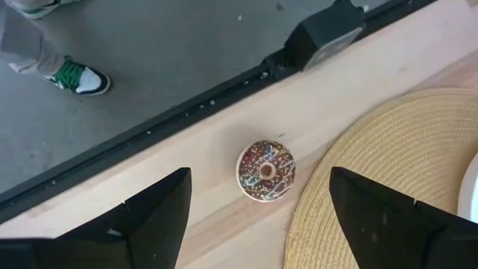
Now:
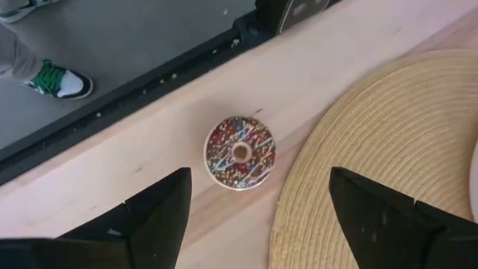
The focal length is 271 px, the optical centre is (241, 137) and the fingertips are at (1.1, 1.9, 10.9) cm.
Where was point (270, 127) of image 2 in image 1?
[291, 149]
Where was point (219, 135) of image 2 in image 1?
[251, 156]
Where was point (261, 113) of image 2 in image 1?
[283, 138]
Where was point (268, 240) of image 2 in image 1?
[285, 244]
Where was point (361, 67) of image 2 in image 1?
[370, 101]
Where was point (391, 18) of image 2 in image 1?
[398, 59]
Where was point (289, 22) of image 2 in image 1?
[313, 64]
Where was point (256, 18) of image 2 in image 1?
[284, 56]
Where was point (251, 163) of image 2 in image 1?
[275, 180]
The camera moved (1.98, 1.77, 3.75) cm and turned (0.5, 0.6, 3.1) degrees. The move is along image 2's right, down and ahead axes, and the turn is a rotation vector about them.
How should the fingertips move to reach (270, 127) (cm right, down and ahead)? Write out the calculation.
Same point in image 1: (291, 149)
Lens distortion: small
With the camera's turn undone = (291, 149) rotated by (-0.5, -0.6, -3.1) degrees = (289, 149)
Disparity in y = 149 - 127 = 22 px
Pixels from centre = 149 - 137 = 12 px
Depth = (focal length × move down - pixels from centre × move ahead) / disparity = (271 × 1.77 - 12 × 3.75) / 22 = (479.67 - 45) / 22 = 434.67 / 22 = 19.8 cm
Right of the camera = (x - centre x) × depth / focal length = (270 - 241) × 19.8 / 271 = 2.1 cm
Down from the camera = (y - centre y) × depth / focal length = (127 - 137) × 19.8 / 271 = -0.7 cm
Offset = (right, down, depth) - fingertips = (2.1, -0.7, 19.8) - (1.1, 1.9, 10.9) = (1.0, -2.6, 8.9) cm
Between the fingers? no
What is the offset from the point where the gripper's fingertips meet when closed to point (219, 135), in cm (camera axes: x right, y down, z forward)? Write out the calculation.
Same point in image 1: (251, 156)
Lens distortion: small
With the camera's turn undone = (251, 156) rotated by (-0.5, -0.6, -3.1) degrees = (249, 158)
Disparity in x = 249 - 219 = 30 px
Pixels from centre = 249 - 241 = 8 px
Depth = (focal length × move right - pixels from centre × move ahead) / disparity = (271 × 1.98 - 8 × 3.75) / 30 = (536.58 - 30) / 30 = 506.58 / 30 = 16.9 cm
Right of the camera = (x - centre x) × depth / focal length = (219 - 241) × 16.9 / 271 = -1.4 cm
Down from the camera = (y - centre y) × depth / focal length = (135 - 137) × 16.9 / 271 = -0.1 cm
Offset = (right, down, depth) - fingertips = (-1.4, -0.1, 16.9) - (1.1, 1.9, 10.9) = (-2.5, -2.0, 6.0) cm
Between the fingers? no
